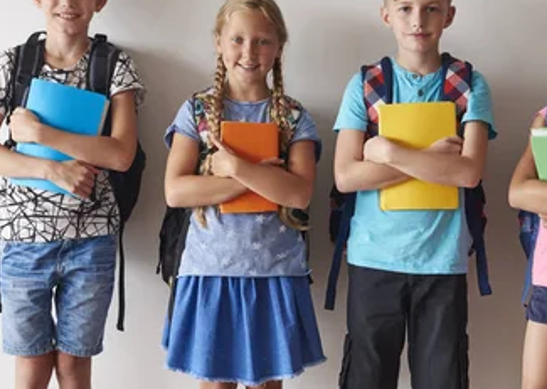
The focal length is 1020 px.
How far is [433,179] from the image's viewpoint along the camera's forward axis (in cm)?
222

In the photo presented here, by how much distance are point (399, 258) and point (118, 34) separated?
920 mm

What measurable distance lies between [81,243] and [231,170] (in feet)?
1.35

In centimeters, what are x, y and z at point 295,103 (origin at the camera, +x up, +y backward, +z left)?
(21, -239, -5)

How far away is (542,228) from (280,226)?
60cm

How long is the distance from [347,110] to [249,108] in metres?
0.23

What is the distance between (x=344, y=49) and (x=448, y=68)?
0.32 metres

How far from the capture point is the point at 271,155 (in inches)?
90.5

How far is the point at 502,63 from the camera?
100 inches

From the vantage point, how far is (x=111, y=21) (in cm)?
259

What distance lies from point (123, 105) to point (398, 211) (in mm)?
682

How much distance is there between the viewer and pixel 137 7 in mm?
2586

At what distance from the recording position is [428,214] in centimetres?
228

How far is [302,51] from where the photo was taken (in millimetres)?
2573

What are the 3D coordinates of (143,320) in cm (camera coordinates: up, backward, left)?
(-32, -261, 33)

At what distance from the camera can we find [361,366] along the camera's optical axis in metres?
2.33

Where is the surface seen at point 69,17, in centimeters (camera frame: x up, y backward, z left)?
(40, -237, 46)

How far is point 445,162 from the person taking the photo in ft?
7.26
